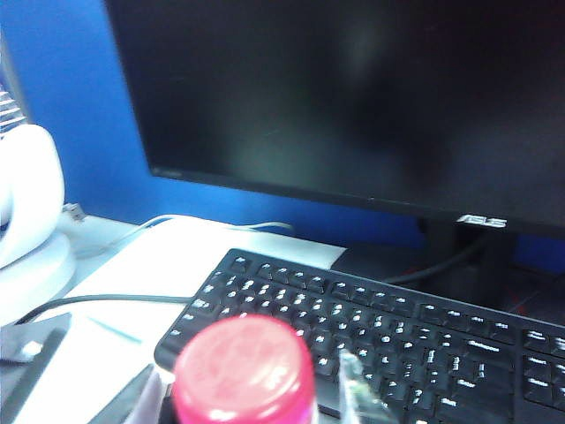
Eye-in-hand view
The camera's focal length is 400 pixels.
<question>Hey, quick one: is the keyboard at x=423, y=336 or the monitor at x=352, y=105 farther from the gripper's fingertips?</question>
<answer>keyboard</answer>
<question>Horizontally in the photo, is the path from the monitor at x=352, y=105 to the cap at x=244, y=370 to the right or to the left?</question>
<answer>left</answer>
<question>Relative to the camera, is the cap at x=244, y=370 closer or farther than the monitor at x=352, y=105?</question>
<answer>closer</answer>
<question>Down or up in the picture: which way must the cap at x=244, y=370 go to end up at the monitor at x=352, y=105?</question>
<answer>up</answer>
